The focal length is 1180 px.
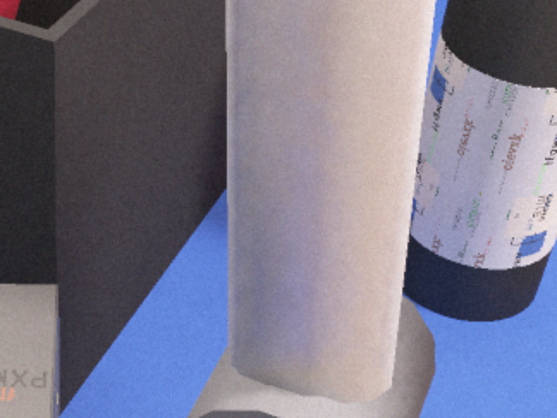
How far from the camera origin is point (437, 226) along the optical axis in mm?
657

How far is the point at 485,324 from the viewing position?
0.69 m

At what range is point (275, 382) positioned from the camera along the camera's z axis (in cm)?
36.4

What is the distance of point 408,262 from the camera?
2.251 ft

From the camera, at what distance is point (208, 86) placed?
0.66 metres
